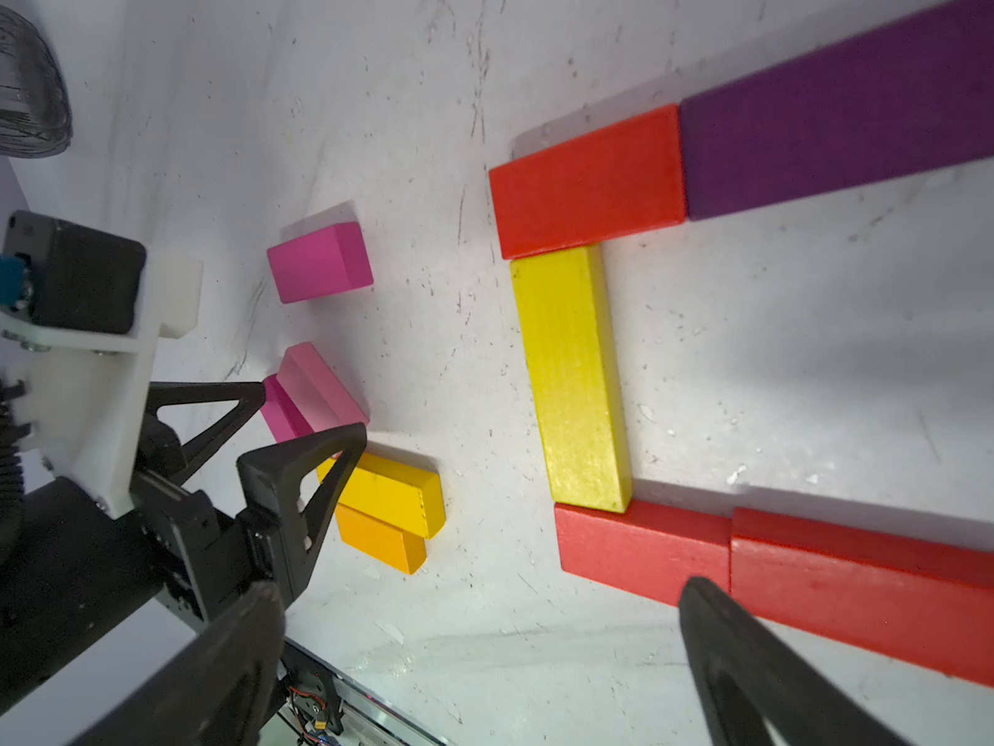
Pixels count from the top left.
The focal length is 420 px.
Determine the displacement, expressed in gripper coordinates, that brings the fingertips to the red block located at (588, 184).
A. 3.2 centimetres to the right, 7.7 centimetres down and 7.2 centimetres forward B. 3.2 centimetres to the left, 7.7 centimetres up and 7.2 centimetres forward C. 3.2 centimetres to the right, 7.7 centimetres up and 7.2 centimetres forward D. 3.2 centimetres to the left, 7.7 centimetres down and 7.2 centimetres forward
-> C
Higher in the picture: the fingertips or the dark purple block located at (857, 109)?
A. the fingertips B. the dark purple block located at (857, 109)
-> B
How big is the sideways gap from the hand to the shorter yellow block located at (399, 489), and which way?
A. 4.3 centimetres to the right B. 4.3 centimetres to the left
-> B
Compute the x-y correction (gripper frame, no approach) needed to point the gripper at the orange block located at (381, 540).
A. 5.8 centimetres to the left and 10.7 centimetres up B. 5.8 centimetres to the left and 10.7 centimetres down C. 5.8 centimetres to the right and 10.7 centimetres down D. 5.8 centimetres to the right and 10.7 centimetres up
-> B
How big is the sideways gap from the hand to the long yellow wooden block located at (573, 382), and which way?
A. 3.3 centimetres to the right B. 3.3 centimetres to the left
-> A
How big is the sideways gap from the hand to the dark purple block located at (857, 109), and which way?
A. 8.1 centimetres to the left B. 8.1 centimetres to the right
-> B
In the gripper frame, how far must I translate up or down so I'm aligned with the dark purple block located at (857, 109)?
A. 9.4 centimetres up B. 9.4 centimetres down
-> A
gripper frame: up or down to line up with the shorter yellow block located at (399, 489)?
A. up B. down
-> B
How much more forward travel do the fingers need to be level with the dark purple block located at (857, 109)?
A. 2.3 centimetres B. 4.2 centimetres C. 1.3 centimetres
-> B
